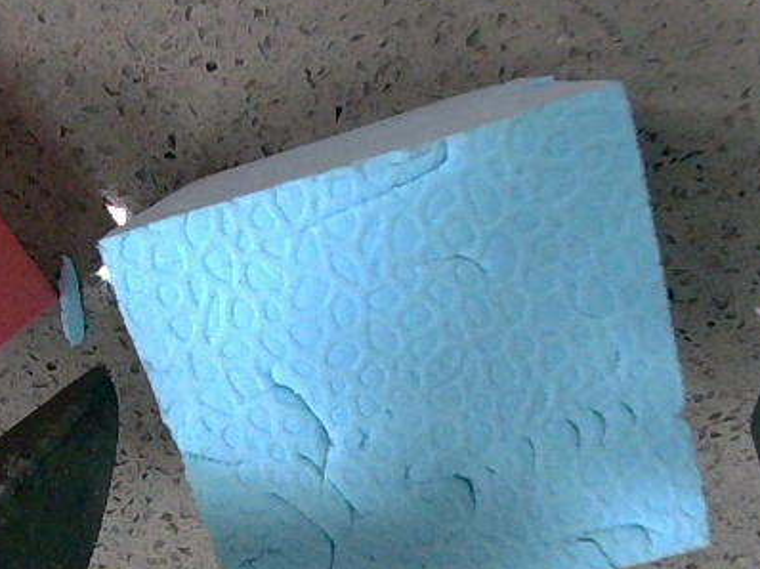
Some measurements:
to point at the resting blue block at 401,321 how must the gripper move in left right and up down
0.2 inches to the left / 0.8 inches up
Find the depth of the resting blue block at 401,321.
Roughly 3.3 inches
